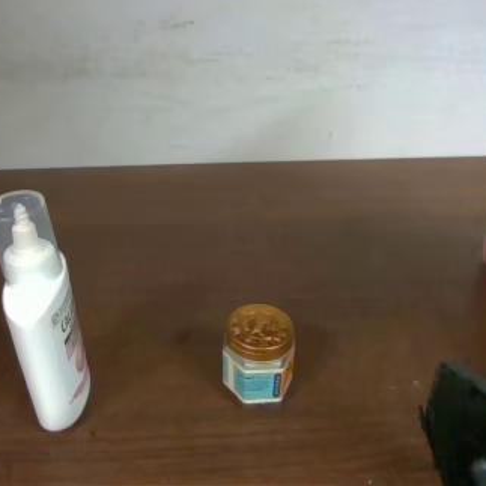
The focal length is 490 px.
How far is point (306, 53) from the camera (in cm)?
55.6
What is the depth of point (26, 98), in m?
0.588
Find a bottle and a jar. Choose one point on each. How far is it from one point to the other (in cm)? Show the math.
Bottle: at (38, 300), depth ~ 24.0 cm
Jar: at (259, 337), depth ~ 28.3 cm
Gap across the image ~ 11.8 cm
Depth gap = 28.3 - 24.0 = 4.3 cm
Straight-line distance = sqrt(gap across the image**2 + depth gap**2) = sqrt(11.8**2 + 4.3**2) = 12.6 cm
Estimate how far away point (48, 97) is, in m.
0.586
